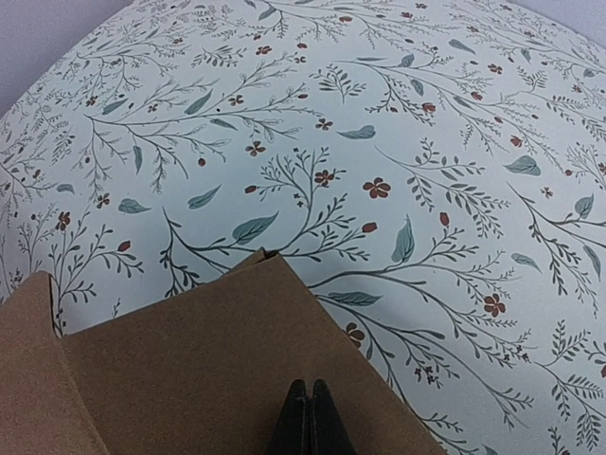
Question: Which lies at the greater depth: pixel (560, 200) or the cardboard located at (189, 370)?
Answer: pixel (560, 200)

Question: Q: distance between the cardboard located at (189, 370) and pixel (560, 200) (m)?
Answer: 0.270

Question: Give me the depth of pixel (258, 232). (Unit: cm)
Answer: 20.0

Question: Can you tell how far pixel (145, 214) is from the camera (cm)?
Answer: 21.6

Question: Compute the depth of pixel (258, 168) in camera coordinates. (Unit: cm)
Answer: 22.4

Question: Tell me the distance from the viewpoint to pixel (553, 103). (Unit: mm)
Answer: 232

